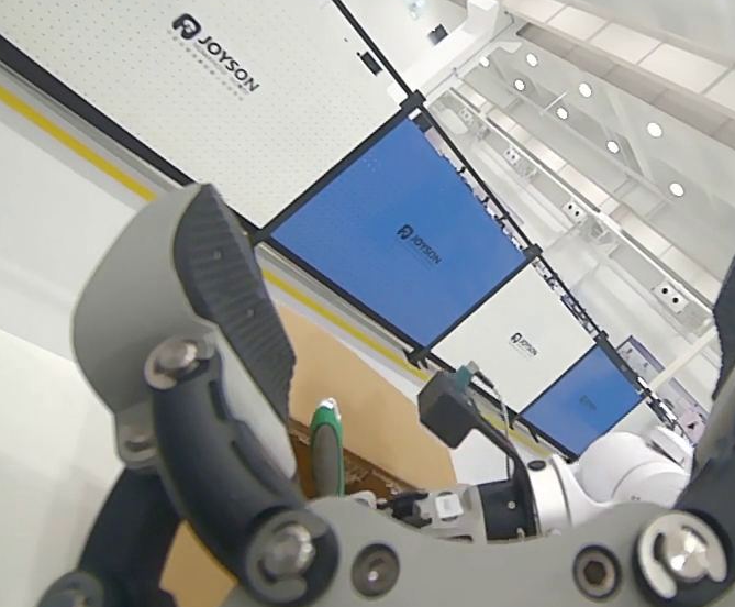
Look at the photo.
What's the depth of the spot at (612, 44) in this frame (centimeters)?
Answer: Around 553.8 cm.
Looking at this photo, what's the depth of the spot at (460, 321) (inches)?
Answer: Around 140.7 in.
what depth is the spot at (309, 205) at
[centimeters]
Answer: Around 273.1 cm.
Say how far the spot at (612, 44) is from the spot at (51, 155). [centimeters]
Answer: Around 594.4 cm.
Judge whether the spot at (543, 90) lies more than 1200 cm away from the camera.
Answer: No.
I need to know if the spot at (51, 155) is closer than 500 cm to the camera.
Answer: Yes.
